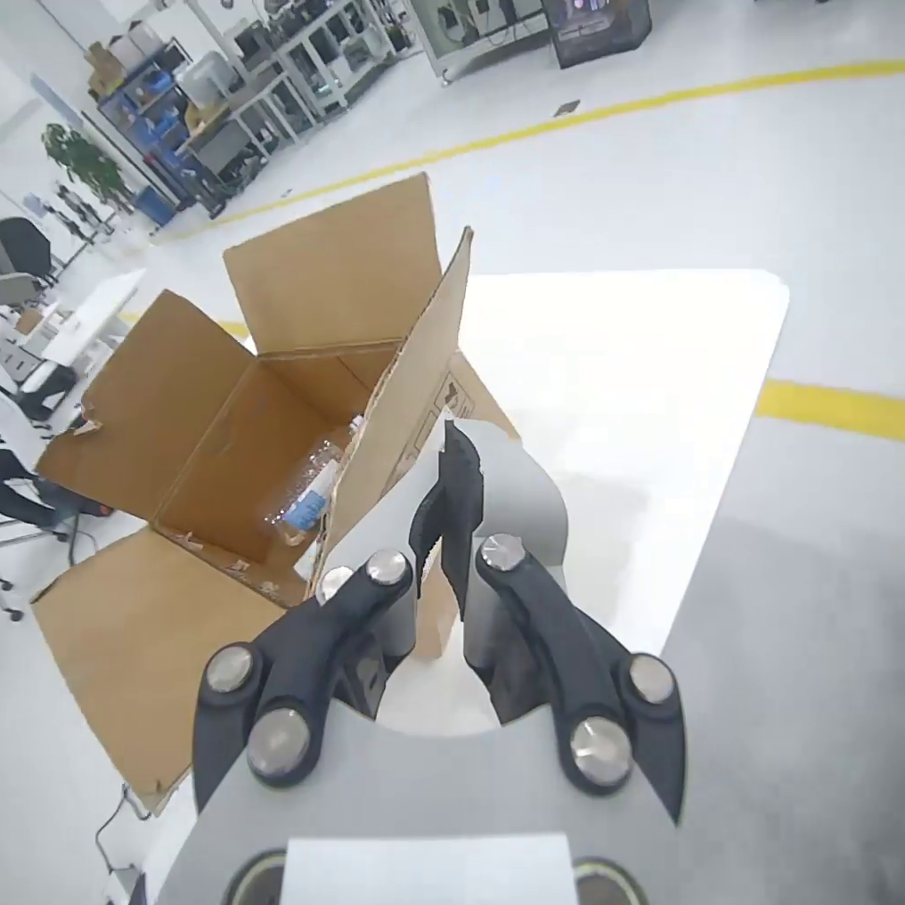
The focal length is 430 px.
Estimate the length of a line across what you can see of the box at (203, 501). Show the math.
Physical size ≈ 40.7 cm
Edge pixels: (55, 657), (437, 257)
Apparent size = √((437 − 55)² + (657 − 257)²) = 553 px
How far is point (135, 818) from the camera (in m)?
1.18
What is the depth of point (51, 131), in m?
4.39
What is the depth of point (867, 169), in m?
1.11
